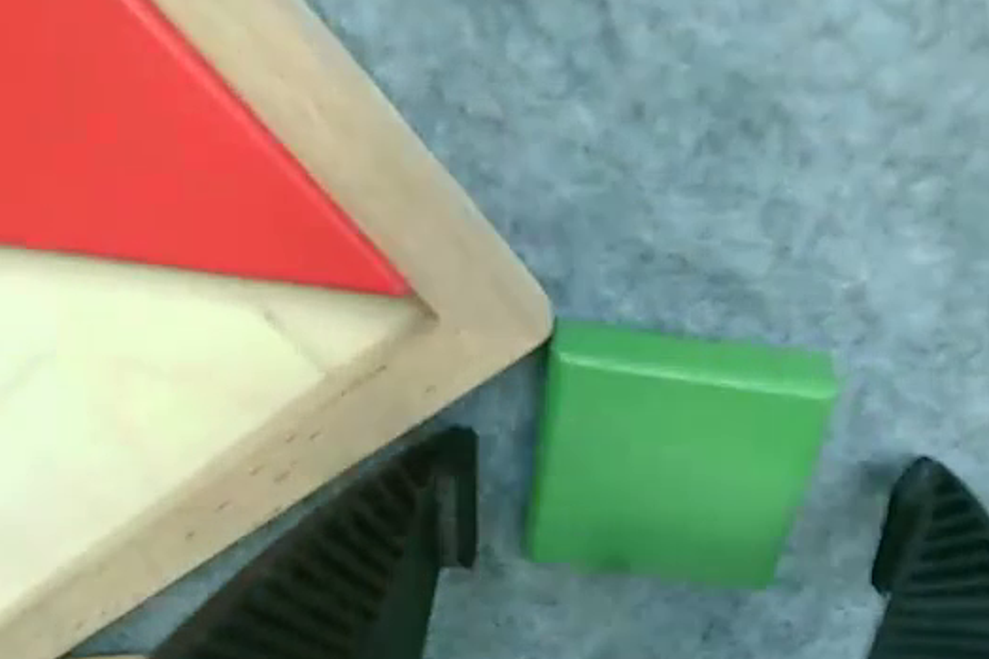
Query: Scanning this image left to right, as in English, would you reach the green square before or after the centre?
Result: after
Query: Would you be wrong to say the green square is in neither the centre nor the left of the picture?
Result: no
